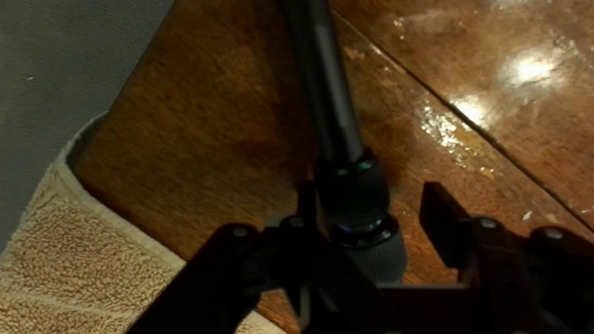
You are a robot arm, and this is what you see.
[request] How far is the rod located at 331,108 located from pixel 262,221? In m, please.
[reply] 0.071
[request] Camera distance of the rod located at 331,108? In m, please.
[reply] 0.144
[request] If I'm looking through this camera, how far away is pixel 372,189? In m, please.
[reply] 0.153
